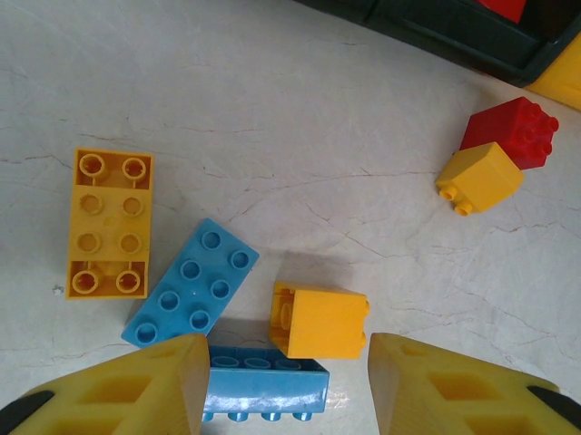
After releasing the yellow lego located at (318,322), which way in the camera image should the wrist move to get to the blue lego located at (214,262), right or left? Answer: left
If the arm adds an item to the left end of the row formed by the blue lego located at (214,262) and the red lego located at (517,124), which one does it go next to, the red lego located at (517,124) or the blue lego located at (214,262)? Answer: the blue lego
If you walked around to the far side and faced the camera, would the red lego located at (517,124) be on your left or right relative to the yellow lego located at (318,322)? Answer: left
